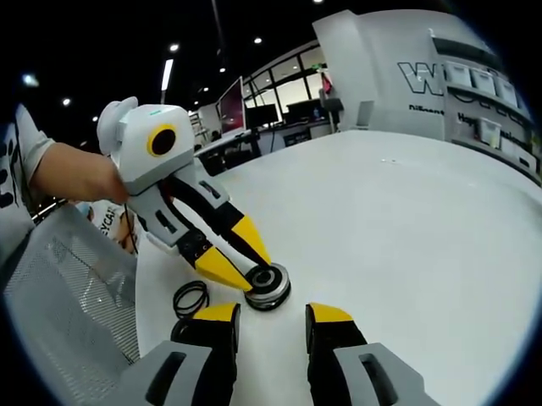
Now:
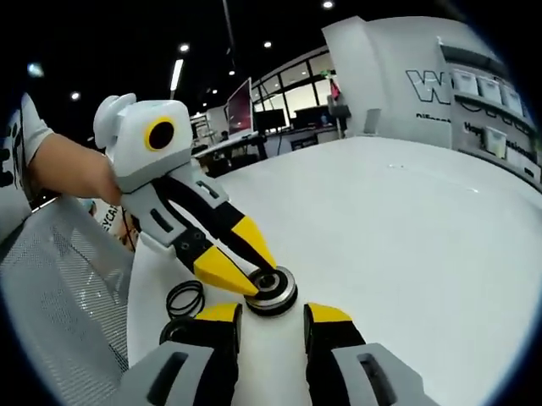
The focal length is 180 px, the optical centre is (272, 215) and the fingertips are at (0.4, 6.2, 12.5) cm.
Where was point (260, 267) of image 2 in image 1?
[258, 264]
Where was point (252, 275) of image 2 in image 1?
[251, 272]
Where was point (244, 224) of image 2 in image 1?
[243, 224]
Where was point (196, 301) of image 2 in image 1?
[201, 300]
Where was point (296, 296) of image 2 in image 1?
[290, 289]
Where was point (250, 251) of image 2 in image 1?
[248, 249]
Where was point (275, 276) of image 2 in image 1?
[271, 272]
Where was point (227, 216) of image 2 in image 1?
[228, 216]
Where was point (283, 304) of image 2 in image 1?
[278, 298]
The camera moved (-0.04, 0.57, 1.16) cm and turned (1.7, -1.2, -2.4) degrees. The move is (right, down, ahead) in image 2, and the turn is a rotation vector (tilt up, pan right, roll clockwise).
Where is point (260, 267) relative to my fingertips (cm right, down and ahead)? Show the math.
In image 1: (258, 264)
Lens distortion: small
Without the rotation = (258, 264) rotated by (-1.7, 1.2, 2.4) degrees = (260, 269)
Disparity in y = 269 − 267 = 2 px, too small to triangulate
Depth by eye ≈ 14.3 cm
Right of the camera ≈ -1.0 cm
Down from the camera ≈ 4.3 cm
Offset = (right, down, depth) − fingertips = (-1.0, 4.3, 14.3) − (0.4, 6.2, 12.5) = (-1.4, -1.9, 1.8) cm
If I closed now, would that point be between the fingertips? no
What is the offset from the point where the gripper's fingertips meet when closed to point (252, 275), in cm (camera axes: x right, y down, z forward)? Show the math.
In image 1: (251, 272)
Lens distortion: small
Without the rotation = (251, 272) rotated by (-1.7, 1.2, 2.4) degrees = (252, 277)
Disparity in y = 277 − 275 = 2 px, too small to triangulate
Depth by eye ≈ 14.2 cm
Right of the camera ≈ -1.6 cm
Down from the camera ≈ 4.9 cm
Offset = (right, down, depth) − fingertips = (-1.6, 4.9, 14.2) − (0.4, 6.2, 12.5) = (-2.0, -1.3, 1.7) cm
If I closed now, would that point be between the fingertips? no
